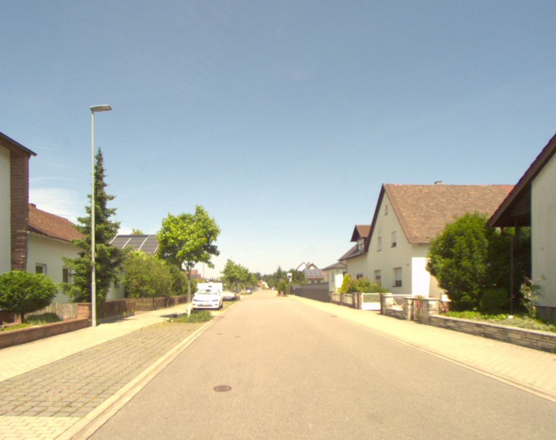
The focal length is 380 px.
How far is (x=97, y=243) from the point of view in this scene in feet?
45.7

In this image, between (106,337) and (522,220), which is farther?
(522,220)

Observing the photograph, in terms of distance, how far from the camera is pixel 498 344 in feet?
31.7

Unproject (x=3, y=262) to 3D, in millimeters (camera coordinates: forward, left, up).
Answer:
(12675, 9838, -1480)

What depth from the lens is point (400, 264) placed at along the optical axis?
2705 cm

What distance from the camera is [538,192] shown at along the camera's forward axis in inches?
607

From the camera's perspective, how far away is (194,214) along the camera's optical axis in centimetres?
1772

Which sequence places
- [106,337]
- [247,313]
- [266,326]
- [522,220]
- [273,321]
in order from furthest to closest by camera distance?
[247,313] → [522,220] → [273,321] → [266,326] → [106,337]

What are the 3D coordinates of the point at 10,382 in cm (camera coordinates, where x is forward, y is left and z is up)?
(572, 460, -275)

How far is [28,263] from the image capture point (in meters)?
14.2

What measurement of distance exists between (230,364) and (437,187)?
26676 millimetres

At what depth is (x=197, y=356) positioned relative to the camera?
8529mm

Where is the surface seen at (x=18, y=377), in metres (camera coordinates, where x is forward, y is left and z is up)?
(6.06, 4.69, -2.80)

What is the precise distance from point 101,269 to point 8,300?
3.59 metres

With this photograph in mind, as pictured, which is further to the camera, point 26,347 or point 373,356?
point 26,347

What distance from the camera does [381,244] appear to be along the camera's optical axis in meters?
31.1

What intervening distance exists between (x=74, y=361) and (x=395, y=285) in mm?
24056

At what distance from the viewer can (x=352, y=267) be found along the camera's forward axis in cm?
3878

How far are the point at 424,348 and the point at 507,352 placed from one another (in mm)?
1706

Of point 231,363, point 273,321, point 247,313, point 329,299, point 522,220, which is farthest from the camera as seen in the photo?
point 329,299

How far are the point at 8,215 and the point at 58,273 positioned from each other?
4083 mm

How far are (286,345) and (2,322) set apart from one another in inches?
411

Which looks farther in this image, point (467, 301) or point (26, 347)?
point (467, 301)
